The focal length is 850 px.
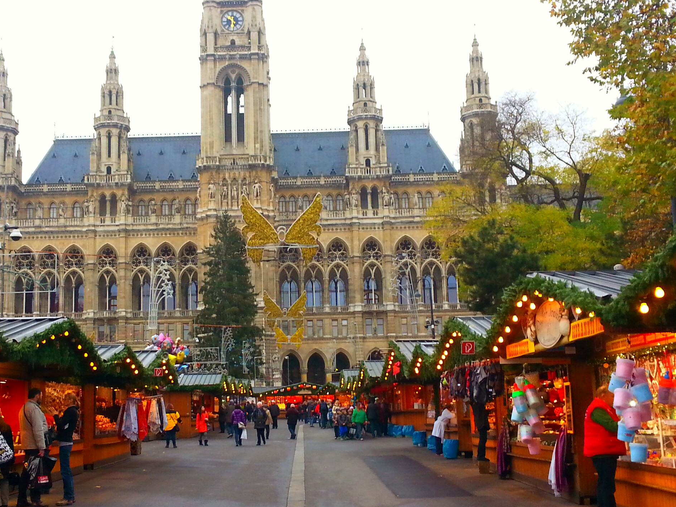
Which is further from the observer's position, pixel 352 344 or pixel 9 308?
pixel 352 344

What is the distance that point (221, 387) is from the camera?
43426 millimetres

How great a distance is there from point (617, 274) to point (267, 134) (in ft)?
196

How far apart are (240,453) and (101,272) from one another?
158 ft

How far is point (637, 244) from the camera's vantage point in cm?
2834

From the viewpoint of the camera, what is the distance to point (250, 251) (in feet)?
131

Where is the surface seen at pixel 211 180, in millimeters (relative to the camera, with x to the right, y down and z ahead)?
(-10382, -5993, 69128)

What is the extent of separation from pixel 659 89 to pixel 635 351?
531cm

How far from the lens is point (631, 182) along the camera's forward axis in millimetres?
16368

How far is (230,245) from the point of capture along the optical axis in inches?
2436

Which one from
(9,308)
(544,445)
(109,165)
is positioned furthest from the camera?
(109,165)

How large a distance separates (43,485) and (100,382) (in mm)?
7595

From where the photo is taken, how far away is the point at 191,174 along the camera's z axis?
78.1m

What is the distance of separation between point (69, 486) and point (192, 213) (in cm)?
6153

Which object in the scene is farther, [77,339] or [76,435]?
[76,435]

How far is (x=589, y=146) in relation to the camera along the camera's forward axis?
33.8 m

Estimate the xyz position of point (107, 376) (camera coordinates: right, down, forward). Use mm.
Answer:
(-5596, 3000, 20237)

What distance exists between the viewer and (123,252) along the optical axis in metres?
70.7

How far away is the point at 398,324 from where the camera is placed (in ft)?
231

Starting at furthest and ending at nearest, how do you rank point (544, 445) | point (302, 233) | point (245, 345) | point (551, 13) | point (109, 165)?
point (109, 165) → point (245, 345) → point (302, 233) → point (551, 13) → point (544, 445)

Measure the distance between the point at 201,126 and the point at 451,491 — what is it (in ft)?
195

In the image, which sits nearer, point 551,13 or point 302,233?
point 551,13

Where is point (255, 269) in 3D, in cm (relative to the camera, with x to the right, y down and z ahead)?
(-684, 132, 6955)
